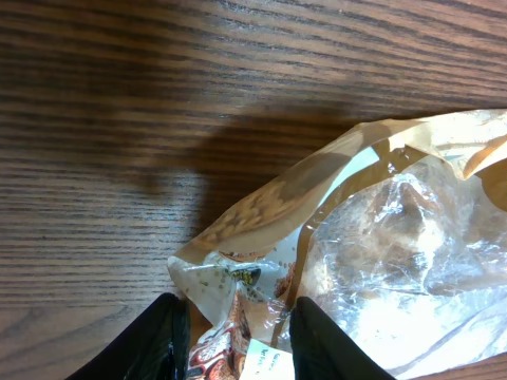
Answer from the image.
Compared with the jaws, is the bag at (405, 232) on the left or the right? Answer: Right, as far as I can tell.
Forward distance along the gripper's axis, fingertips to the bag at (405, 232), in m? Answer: 0.023 metres or so.
